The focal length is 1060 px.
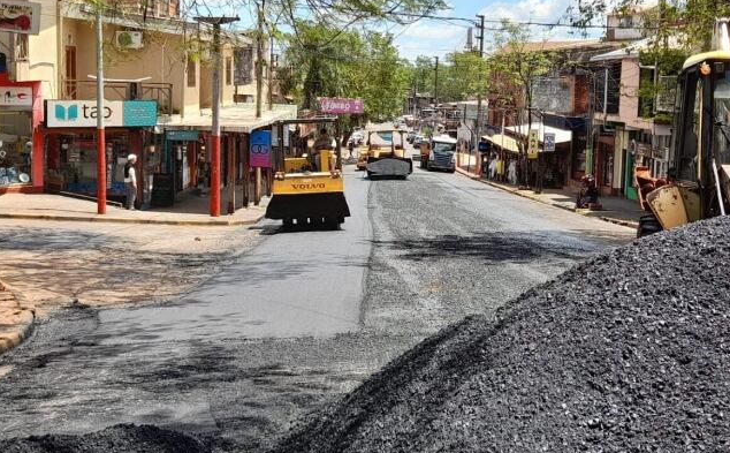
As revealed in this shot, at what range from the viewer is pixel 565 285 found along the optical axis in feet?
22.7

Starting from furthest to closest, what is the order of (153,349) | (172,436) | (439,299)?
(439,299)
(153,349)
(172,436)

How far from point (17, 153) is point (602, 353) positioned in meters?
27.7

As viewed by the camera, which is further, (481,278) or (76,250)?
(76,250)

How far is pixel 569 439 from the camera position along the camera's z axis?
4.71m

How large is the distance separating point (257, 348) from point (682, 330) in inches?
237

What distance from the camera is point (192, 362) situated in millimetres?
10110

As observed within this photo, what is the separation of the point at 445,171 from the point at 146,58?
4438 centimetres

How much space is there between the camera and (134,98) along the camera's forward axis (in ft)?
109

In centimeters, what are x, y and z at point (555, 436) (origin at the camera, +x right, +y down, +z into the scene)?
(86, 94, 474)

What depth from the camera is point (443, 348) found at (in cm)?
701

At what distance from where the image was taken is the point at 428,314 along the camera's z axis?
1239 cm

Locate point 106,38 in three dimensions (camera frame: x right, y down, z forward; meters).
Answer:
(-7.32, -5.32, 30.36)

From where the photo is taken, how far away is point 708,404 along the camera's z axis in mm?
4800

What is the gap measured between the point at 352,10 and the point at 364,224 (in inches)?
562

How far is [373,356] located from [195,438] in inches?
119

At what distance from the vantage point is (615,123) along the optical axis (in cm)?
5116

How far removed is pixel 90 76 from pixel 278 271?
17.9 meters

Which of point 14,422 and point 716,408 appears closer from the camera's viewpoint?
point 716,408

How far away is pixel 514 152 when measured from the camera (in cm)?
6232

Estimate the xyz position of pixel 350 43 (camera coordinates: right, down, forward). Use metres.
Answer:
(-0.24, -3.12, 18.12)

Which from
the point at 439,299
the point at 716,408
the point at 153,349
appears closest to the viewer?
the point at 716,408

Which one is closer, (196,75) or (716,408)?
(716,408)
